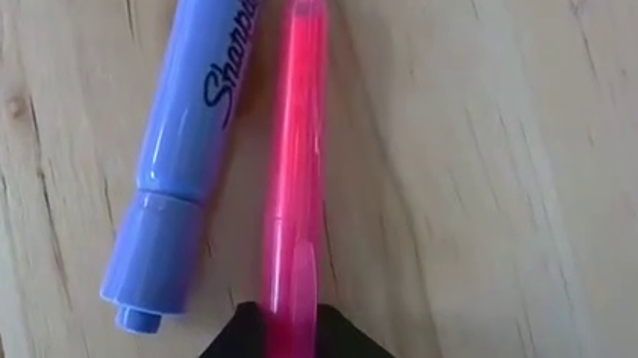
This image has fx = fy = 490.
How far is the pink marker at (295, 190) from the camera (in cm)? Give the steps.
True size ≈ 1.1 cm
Opposite edges: (268, 189), (322, 192)
Apparent size = √((322 − 268)² + (192 − 189)²) = 54 px
Distance = focal length × true size / apparent size = 490 × 1.1 / 54 = 10.0 cm
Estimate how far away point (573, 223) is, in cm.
10.2
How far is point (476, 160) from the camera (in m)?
0.103
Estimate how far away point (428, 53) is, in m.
0.105
